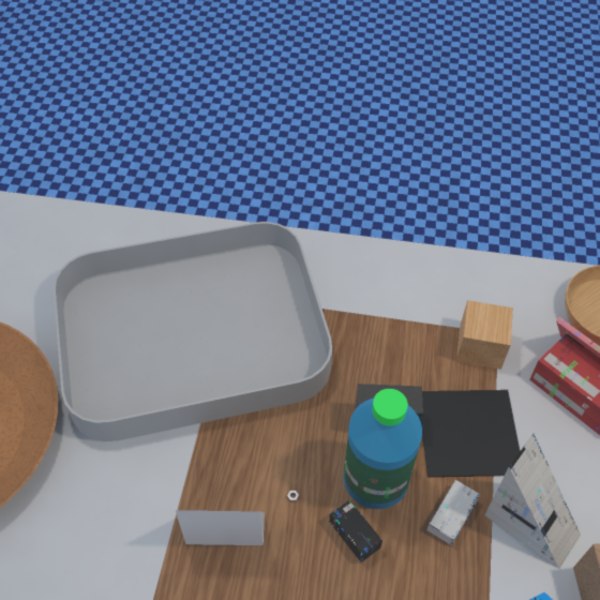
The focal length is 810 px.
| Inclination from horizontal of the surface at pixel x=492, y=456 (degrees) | 0 |
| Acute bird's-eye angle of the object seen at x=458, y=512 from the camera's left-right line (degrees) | 56 |
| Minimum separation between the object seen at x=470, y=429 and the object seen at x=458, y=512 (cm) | 1 |
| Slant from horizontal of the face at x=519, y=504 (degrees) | 90 |
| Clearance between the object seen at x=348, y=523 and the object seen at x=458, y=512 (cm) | 5 |
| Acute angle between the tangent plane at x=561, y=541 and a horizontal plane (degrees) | 54 |
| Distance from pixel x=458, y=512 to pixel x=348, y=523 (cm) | 11 |
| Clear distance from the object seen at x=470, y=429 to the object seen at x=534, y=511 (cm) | 1 |
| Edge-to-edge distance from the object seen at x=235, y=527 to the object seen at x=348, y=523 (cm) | 6 |
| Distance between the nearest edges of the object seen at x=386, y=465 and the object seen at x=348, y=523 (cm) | 1 |
